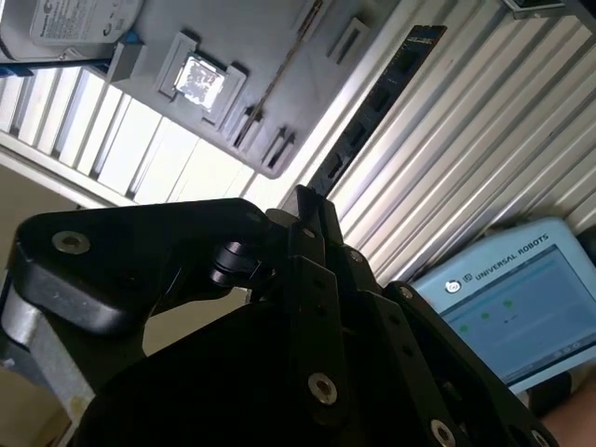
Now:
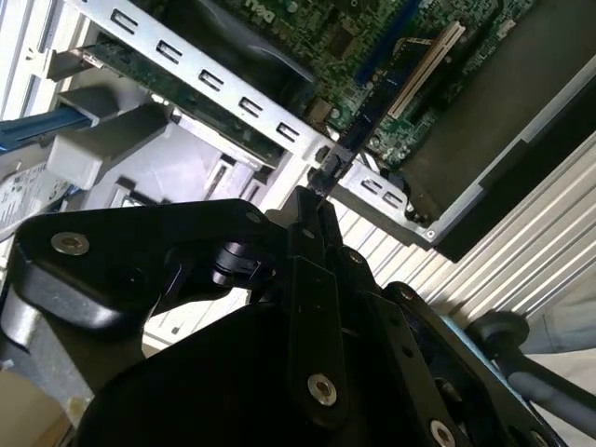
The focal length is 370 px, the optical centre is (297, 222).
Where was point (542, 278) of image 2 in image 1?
out of view
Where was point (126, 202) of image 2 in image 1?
[190, 60]
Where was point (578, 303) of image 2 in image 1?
out of view
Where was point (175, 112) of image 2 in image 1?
out of view
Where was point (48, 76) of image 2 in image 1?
out of view
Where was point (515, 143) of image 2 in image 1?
out of view
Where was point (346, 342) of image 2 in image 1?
on the gripper
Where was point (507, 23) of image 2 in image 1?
out of view
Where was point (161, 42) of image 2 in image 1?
out of view
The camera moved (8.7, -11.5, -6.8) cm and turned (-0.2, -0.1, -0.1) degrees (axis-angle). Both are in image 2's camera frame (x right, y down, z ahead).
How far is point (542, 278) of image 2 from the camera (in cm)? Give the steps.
In image 1: out of view, so can't triangulate
Estimated depth ≈ 43.6 cm
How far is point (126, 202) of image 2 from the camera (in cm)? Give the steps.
In image 1: (190, 60)
Lens distortion: small
Without the rotation = (190, 60) rotated by (0.2, 0.1, 0.1) degrees = (191, 58)
Shift in y = 58 - 202 = -144 px
Pixels from centre = 58 - 222 = -164 px
Depth = (focal length * move down - pixels from centre * move ahead) / shift = (370 * (-11.5) - (-164) * (-6.8)) / (-144) = (-4255 - 1115.2) / (-144) = -5370.2 / (-144) = 37.3 cm
